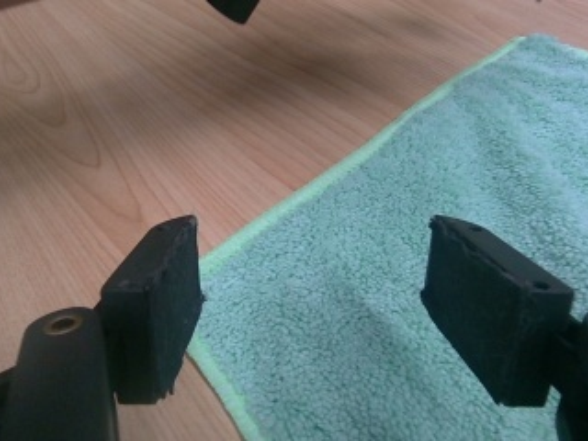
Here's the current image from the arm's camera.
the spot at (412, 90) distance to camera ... 8.1 in.
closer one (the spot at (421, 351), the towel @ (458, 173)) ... The spot at (421, 351).
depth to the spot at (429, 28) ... 9.5 in.
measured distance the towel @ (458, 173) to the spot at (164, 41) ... 7.3 in.
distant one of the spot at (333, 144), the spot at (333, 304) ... The spot at (333, 144).
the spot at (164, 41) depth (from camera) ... 9.3 in.
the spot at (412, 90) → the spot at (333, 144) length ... 2.3 in.
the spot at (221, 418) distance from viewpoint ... 4.5 in.
